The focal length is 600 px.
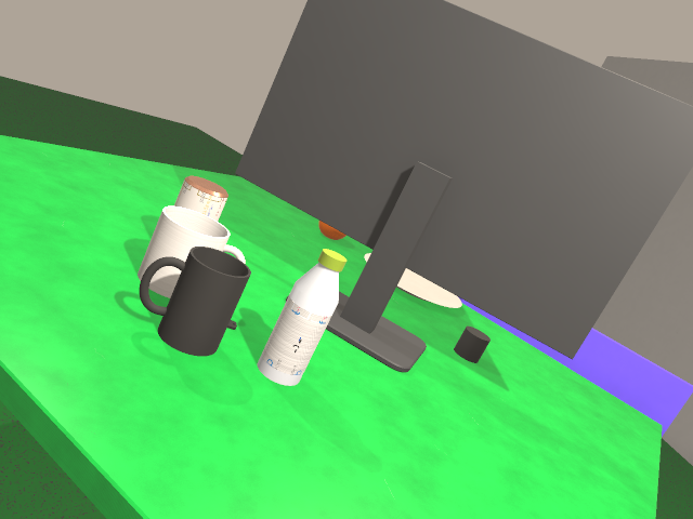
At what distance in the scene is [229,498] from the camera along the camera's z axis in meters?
0.479

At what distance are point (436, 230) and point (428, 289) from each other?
1.656 feet

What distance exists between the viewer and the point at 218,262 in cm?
69.6

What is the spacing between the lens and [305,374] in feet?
2.413

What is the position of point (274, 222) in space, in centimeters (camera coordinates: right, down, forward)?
(-16.3, -8.4, 134.9)

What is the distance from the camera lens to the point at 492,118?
86.6 cm

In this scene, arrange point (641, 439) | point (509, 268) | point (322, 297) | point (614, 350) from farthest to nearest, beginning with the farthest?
point (614, 350), point (641, 439), point (509, 268), point (322, 297)

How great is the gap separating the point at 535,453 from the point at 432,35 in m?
0.617

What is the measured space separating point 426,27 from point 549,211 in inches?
12.80

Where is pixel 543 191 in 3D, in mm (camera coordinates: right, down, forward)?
(281, -97, 855)

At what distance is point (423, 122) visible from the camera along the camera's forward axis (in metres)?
0.898

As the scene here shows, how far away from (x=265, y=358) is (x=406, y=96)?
45.7 cm

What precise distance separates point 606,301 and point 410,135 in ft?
1.218

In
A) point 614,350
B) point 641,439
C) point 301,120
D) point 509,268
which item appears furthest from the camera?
point 614,350

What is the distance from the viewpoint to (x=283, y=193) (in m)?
0.983

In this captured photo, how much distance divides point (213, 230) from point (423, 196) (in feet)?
1.011

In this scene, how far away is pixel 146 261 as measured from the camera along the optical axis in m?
0.765

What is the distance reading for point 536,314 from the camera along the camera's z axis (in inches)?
34.51

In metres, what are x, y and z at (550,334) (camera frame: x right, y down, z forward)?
(0.298, 0.110, 0.873)

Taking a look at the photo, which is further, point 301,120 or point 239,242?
point 239,242

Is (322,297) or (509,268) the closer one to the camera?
(322,297)

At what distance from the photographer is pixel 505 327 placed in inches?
54.84
